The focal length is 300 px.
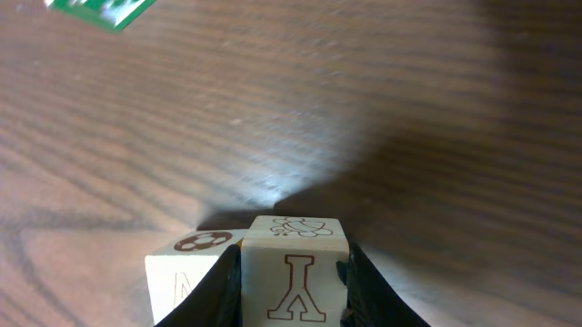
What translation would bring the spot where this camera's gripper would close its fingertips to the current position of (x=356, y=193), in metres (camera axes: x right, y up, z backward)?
(0.025, 0.024, -0.012)

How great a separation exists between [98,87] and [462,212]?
0.539 ft

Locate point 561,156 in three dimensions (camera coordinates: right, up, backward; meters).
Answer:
(0.082, 0.002, -0.088)

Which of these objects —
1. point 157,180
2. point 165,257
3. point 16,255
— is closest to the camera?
point 165,257

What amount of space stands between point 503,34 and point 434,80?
23mm

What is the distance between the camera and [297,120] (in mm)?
112

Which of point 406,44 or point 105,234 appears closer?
point 406,44

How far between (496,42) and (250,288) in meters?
0.106

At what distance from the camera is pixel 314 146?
0.111 m

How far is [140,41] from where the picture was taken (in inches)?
5.19

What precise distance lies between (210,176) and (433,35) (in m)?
0.098

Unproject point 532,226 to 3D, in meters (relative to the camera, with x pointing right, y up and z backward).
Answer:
(0.076, -0.020, -0.091)

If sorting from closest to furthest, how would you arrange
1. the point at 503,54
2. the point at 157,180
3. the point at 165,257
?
the point at 503,54, the point at 165,257, the point at 157,180

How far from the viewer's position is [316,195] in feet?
0.367

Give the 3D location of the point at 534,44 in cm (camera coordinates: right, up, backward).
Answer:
(7.4, 3.5, -8.8)

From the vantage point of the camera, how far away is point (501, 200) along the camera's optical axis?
9.3 centimetres

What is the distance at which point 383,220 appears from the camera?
0.344 feet

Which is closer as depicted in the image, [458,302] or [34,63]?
[458,302]

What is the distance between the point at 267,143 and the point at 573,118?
0.318 ft

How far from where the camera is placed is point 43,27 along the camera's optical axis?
0.150 meters

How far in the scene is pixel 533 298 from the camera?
0.303 feet

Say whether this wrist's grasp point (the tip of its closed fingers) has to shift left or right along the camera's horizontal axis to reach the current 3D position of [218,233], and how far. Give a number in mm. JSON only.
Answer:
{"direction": "left", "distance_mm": 29}

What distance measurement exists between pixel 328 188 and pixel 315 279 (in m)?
0.036

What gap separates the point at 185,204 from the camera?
5.14 inches

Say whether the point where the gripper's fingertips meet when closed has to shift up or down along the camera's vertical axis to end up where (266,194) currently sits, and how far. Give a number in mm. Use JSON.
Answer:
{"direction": "up", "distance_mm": 22}

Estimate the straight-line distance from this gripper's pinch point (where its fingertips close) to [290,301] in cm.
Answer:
1.2

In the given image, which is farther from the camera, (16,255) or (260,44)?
(16,255)
